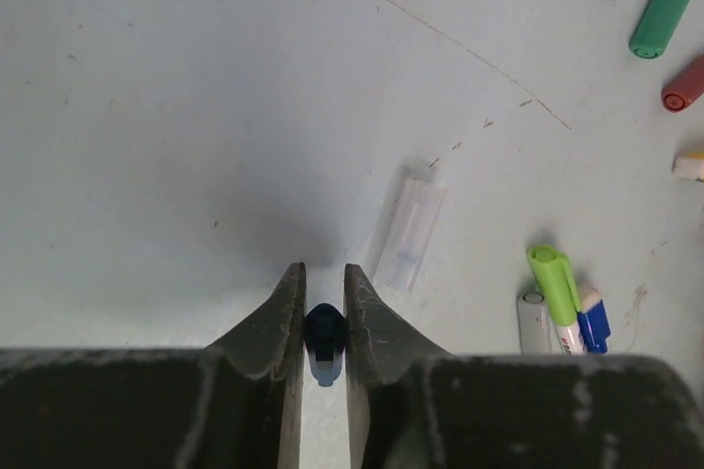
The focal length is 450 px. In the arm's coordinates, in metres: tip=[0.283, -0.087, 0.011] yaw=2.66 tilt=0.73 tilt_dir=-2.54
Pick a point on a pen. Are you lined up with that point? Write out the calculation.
Pen: at (548, 261)
Going straight down, the gripper lands at: (319, 268)
Offset right in the image ≈ 0.099 m
Offset up in the image ≈ -0.009 m
Image right, in the arm's axes = (cos(yaw), sin(yaw)) = (cos(2.66), sin(2.66)) = (-0.886, 0.463)
Image up, in the arm's axes = (-sin(yaw), cos(yaw)) = (-0.463, -0.886)
Move = offset right * image right + offset up * image up = 0.099 * (-0.886, 0.463) + (-0.009) * (-0.463, -0.886) = (-0.084, 0.054) m
New position = tip + move = (0.283, -0.087) + (-0.084, 0.054) = (0.199, -0.033) m
Length of the move = sqrt((-0.084)^2 + 0.054^2) = 0.100 m
Lined up (within 0.02 m)? 0.100 >= 0.02, so no
